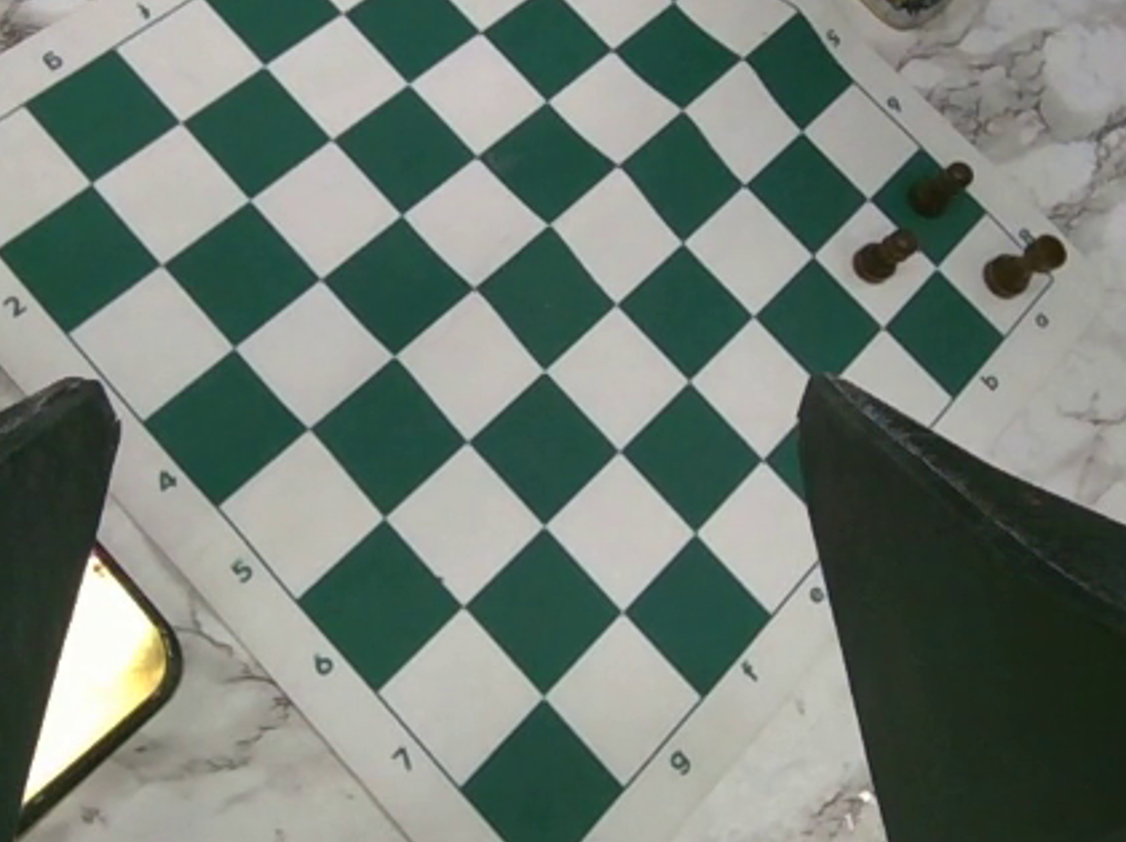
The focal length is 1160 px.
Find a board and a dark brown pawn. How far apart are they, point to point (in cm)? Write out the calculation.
Board: pixel (429, 183), depth ≈ 41.2 cm
Dark brown pawn: pixel (1012, 271), depth ≈ 44.5 cm
Offset in the image plane ≈ 22.5 cm
Depth offset = 44.5 - 41.2 = 3.3 cm
Total distance = sqrt(offset in the image plane^2 + depth offset^2) = sqrt(22.5^2 + 3.3^2) = 22.7 cm
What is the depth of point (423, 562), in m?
0.365
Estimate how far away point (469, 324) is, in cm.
39.6
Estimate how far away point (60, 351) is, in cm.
36.4
